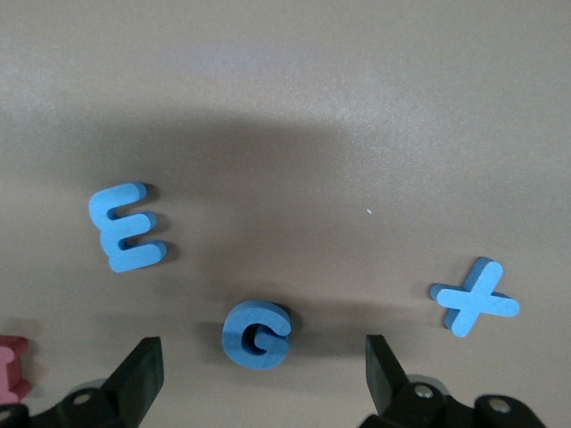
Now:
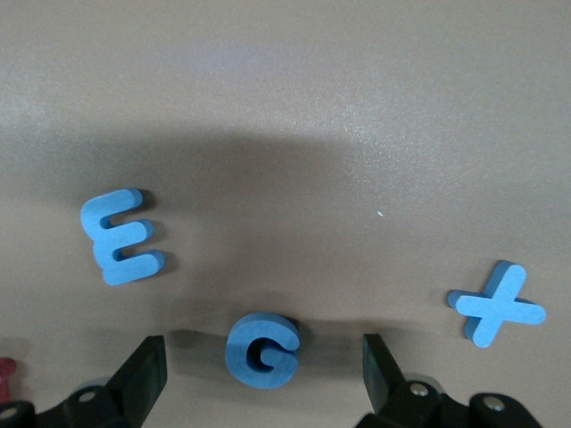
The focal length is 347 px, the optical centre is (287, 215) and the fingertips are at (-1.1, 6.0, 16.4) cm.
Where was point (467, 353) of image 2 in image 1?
[446, 342]
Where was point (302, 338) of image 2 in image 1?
[293, 324]
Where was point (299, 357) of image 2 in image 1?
[290, 341]
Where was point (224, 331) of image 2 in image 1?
[221, 316]
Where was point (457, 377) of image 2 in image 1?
[436, 363]
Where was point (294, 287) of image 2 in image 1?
[287, 277]
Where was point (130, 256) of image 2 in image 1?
[135, 245]
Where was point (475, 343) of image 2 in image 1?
[454, 333]
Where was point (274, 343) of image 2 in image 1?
[267, 328]
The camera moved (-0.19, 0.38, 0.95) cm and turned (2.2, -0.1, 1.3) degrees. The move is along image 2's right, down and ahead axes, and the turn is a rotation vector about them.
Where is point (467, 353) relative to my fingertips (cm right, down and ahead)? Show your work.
Same point in image 1: (446, 342)
Lens distortion: small
Without the rotation = (446, 342) rotated by (-2.2, 0.1, -1.3) degrees = (452, 354)
Disparity in x = 452 - 467 = -15 px
Pixels from centre = 452 - 287 = 165 px
Depth = (focal length · move right - pixels from centre · move ahead) / disparity = (347 · (-0.19) - 165 · 0.95) / (-15) = (-65.93 - 156.75) / (-15) = -222.68 / (-15) = 14.8 cm
Right of the camera = (x - centre x) · depth / focal length = (467 - 287) · 14.8 / 347 = 7.7 cm
Down from the camera = (y - centre y) · depth / focal length = (353 - 215) · 14.8 / 347 = 5.9 cm
From the fingertips = (right, down, depth) - fingertips = (7.7, 5.9, 14.8) - (-1.1, 6.0, 16.4) = (8.8, -0.1, -1.6) cm
Between the fingers? no
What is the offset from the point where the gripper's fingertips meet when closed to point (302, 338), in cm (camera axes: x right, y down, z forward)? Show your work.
Same point in image 1: (293, 324)
Lens distortion: small
Without the rotation = (293, 324) rotated by (-2.2, 0.1, -1.3) degrees = (296, 339)
Disparity in x = 296 - 302 = -6 px, too small to triangulate
Depth by eye ≈ 15.1 cm
Right of the camera = (x - centre x) · depth / focal length = (302 - 287) · 15.1 / 347 = 0.7 cm
Down from the camera = (y - centre y) · depth / focal length = (338 - 215) · 15.1 / 347 = 5.4 cm
From the fingertips = (right, down, depth) - fingertips = (0.7, 5.4, 15.1) - (-1.1, 6.0, 16.4) = (1.8, -0.6, -1.3) cm
Between the fingers? yes
